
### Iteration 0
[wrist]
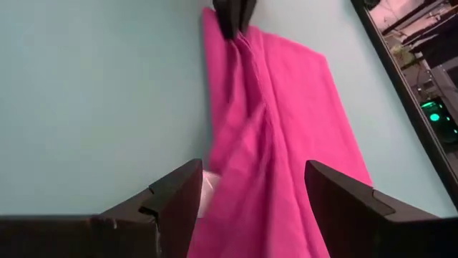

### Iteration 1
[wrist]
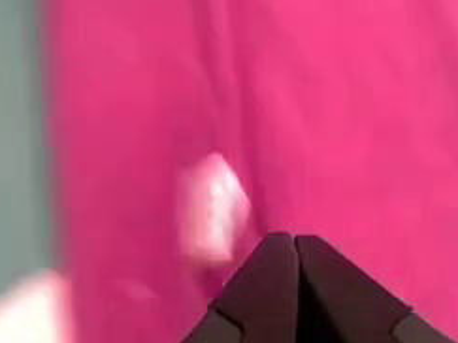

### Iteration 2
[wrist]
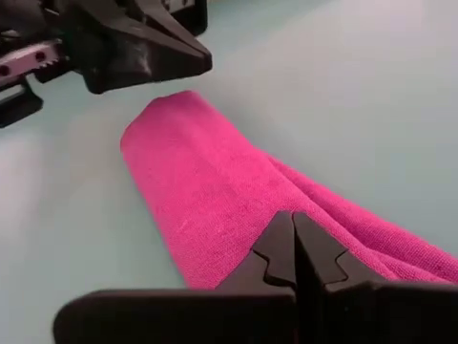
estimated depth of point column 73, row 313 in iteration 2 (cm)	3.7
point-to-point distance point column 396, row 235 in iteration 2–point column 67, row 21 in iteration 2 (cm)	20.3
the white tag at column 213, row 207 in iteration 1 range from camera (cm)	20.6
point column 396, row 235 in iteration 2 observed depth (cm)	12.1
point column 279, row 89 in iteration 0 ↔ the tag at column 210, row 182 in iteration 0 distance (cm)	12.6
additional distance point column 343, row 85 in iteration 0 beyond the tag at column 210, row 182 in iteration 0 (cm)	15.7
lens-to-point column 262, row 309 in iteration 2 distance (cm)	3.4
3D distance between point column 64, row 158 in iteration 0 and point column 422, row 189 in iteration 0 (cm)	38.9
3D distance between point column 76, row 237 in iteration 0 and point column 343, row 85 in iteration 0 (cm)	33.8
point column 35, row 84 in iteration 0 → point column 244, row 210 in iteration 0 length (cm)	14.7
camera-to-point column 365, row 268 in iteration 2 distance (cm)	6.4
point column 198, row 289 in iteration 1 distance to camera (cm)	19.7
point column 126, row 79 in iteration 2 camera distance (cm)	19.2
